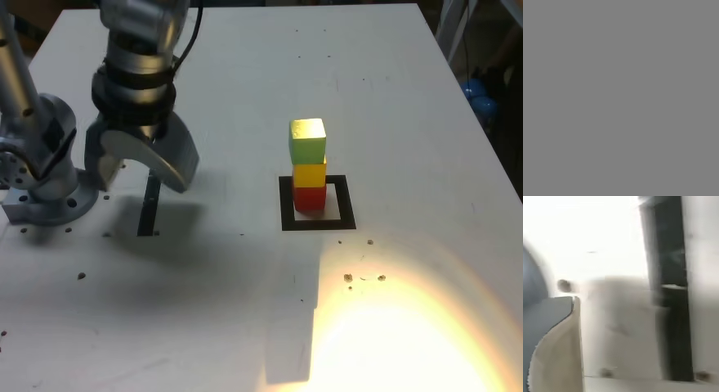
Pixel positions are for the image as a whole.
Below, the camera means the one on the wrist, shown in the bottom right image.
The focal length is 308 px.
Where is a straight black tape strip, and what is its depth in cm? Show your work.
Location: (666, 243)
Opposite edges: (647, 262), (685, 259)
Apparent size = sqrt((685 - 647)^2 + (262 - 259)^2) = 38 px
Actual size ≈ 1.9 cm
Distance from the camera = focal length * actual size / apparent size = 308 * 1.9 / 38 = 15.4 cm
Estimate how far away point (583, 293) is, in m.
0.189
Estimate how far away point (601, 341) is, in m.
0.205
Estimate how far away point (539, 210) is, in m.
0.169
